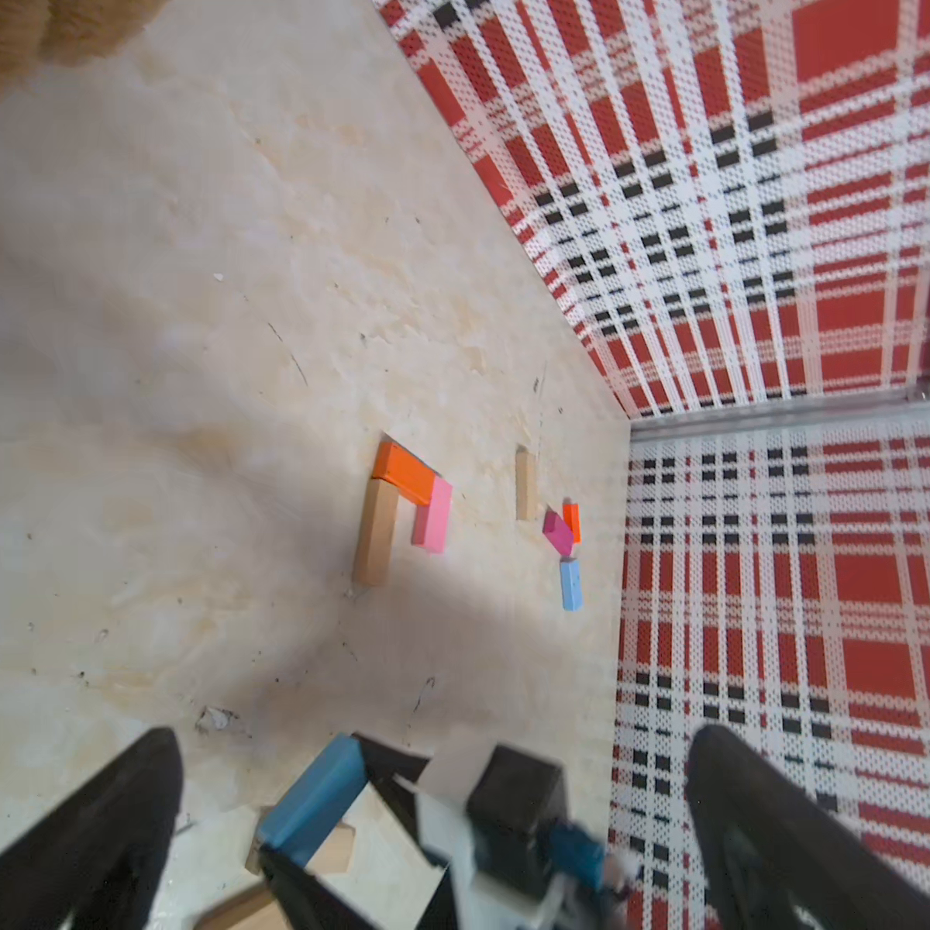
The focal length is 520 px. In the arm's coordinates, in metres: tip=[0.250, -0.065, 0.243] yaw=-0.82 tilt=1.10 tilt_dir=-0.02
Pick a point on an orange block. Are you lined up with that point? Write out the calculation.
Orange block: pixel (402, 470)
Going straight down, the gripper lands at: (10, 658)
Error right in the picture ≈ 0.240 m
Error up in the picture ≈ 0.115 m
Picture right, in the arm's axes = (cos(yaw), sin(yaw)) = (cos(-0.82), sin(-0.82)) = (0.682, -0.731)
Picture up, in the arm's axes = (-sin(yaw), cos(yaw)) = (0.731, 0.682)
Move = error right · picture right + error up · picture up = 0.240 · (0.682, -0.731) + 0.115 · (0.731, 0.682) = (0.248, -0.097) m
Goal = tip + move = (0.250, -0.065) + (0.248, -0.097) = (0.498, -0.162) m
Distance to move = √(0.248² + (-0.097)²) = 0.266 m
Lined up (within 0.02 m)? 0.266 ≥ 0.02, so no
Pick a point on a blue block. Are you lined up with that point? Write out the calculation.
Blue block: pixel (309, 811)
Going straight down, the gripper lands at: (10, 658)
Error right in the picture ≈ 0.101 m
Error up in the picture ≈ -0.069 m
Picture right, in the arm's axes = (cos(yaw), sin(yaw)) = (cos(-0.82), sin(-0.82)) = (0.682, -0.731)
Picture up, in the arm's axes = (-sin(yaw), cos(yaw)) = (0.731, 0.682)
Move = error right · picture right + error up · picture up = 0.101 · (0.682, -0.731) + (-0.069) · (0.731, 0.682) = (0.018, -0.121) m
Goal = tip + move = (0.250, -0.065) + (0.018, -0.121) = (0.268, -0.186) m
Distance to move = √(0.018² + (-0.121)²) = 0.122 m
Lined up (within 0.02 m)? 0.122 ≥ 0.02, so no
